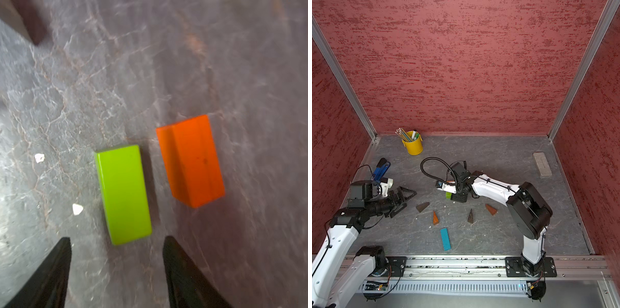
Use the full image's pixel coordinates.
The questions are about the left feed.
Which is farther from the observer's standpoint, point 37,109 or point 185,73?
point 185,73

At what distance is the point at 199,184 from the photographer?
0.138 m

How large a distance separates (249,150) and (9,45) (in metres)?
0.225

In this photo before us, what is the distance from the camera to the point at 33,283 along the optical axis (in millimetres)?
56

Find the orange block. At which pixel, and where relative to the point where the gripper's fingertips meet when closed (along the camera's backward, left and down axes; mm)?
[191,160], offset (-41, -47, -45)

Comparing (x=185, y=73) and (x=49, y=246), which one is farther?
(x=185, y=73)

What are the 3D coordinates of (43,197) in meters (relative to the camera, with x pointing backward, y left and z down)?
(-0.119, 0.086, 0.032)

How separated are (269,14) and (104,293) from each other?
0.941 feet

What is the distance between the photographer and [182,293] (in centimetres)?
8.2

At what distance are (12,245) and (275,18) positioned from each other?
0.305 m

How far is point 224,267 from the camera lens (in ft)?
0.627

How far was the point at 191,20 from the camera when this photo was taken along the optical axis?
162mm

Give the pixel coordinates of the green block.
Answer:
[123, 195]

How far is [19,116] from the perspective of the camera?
0.359 feet

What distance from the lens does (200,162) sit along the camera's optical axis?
13.7cm

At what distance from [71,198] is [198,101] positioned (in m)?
0.137

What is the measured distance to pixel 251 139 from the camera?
0.640ft

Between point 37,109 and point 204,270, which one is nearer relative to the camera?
point 37,109

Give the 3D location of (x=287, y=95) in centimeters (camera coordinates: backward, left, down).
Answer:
(-21.0, -13.1, -5.6)
